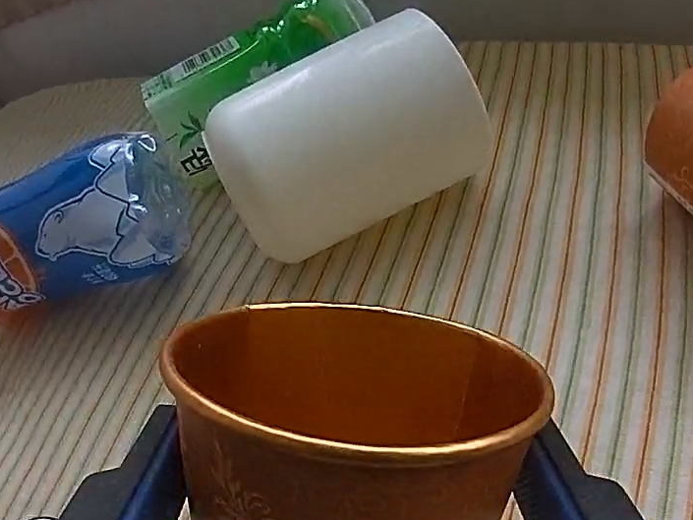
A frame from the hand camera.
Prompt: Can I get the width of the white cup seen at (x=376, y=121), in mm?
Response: 67

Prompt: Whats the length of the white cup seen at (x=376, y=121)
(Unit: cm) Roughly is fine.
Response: 10

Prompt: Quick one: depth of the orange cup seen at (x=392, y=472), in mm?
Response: 75

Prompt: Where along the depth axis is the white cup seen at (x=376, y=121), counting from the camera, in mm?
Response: 206

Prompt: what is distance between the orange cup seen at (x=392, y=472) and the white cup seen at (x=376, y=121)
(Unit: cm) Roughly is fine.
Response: 15

